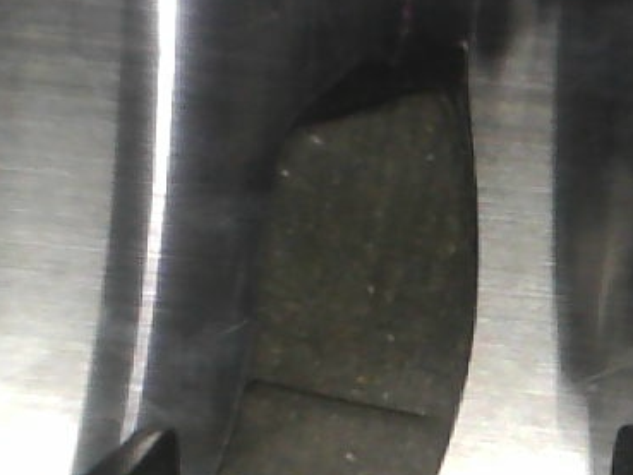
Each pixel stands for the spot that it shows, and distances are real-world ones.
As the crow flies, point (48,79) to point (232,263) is 42 millimetres.
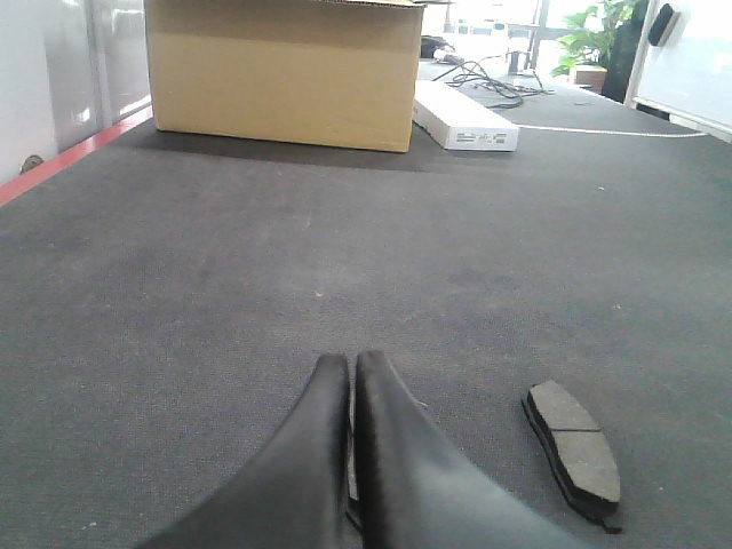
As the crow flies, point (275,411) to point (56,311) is 212 millimetres.
